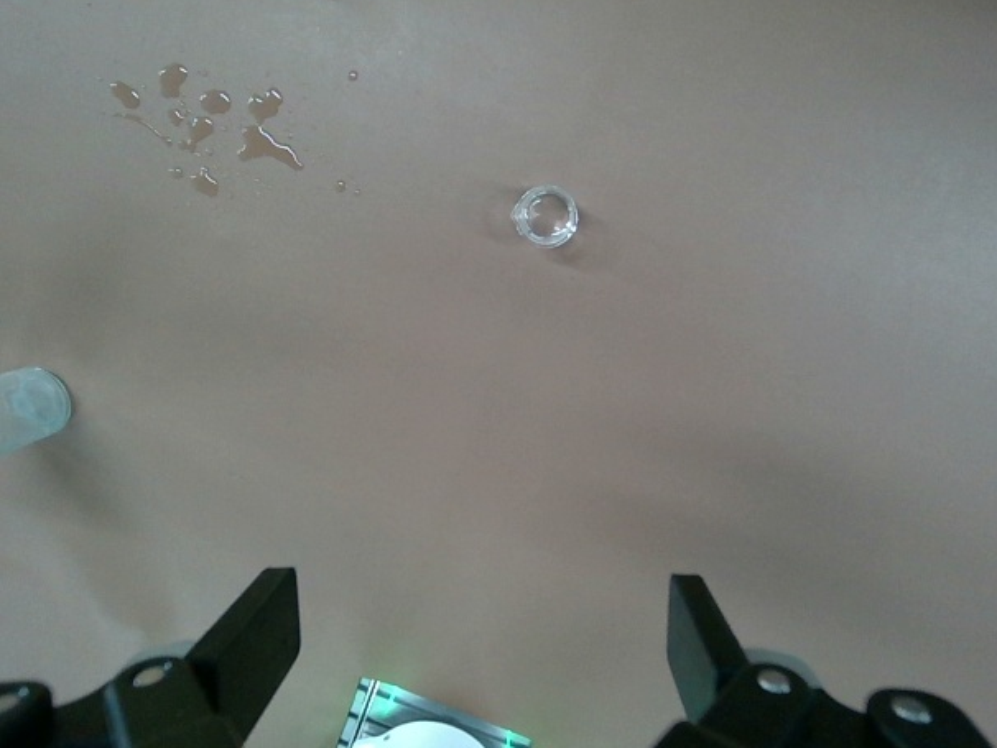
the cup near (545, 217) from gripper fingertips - 43.2 cm.
